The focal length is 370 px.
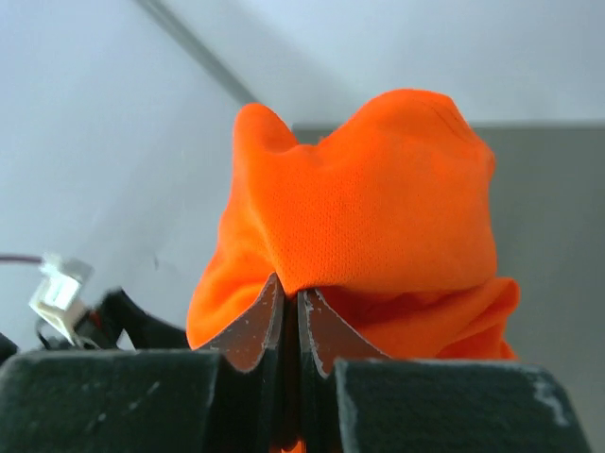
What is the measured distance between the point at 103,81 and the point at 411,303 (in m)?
0.792

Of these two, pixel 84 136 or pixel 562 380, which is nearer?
pixel 562 380

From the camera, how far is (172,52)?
0.801 meters

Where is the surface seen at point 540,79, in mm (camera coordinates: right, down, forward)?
(350, -221, 539)

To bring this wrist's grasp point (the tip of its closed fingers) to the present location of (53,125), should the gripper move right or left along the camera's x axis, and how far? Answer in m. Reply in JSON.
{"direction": "left", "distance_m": 0.460}

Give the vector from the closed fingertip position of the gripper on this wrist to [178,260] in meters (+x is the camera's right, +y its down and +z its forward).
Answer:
(-0.304, 0.057, 0.767)

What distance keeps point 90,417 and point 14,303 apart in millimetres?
862

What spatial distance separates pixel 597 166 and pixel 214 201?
0.776 meters

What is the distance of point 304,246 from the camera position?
124mm

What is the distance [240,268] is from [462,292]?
0.089 metres

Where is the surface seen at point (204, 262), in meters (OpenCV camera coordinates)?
(-0.255, 0.087, 0.968)

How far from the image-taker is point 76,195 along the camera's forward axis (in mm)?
732

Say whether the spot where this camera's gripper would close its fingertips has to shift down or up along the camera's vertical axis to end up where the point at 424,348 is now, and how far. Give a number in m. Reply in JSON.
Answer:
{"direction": "down", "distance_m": 0.024}

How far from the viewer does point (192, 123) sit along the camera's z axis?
0.865 m

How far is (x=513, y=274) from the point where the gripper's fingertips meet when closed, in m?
0.477

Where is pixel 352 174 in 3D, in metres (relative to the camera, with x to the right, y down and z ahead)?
(0.019, -0.021, 0.140)

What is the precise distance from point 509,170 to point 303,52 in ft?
1.425

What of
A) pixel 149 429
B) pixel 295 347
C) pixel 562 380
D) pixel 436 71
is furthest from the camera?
pixel 436 71

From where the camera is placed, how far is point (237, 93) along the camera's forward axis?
3.042ft

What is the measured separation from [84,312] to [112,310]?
5.0 centimetres

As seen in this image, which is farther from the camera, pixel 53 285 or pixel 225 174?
pixel 225 174

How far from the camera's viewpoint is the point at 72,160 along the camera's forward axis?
0.715 metres

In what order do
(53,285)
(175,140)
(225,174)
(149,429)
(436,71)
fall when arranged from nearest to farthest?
1. (149,429)
2. (53,285)
3. (436,71)
4. (175,140)
5. (225,174)

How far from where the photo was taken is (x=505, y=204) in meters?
0.566

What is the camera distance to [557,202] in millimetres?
525

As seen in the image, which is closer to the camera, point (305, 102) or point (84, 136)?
point (84, 136)

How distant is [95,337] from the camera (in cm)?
37.9
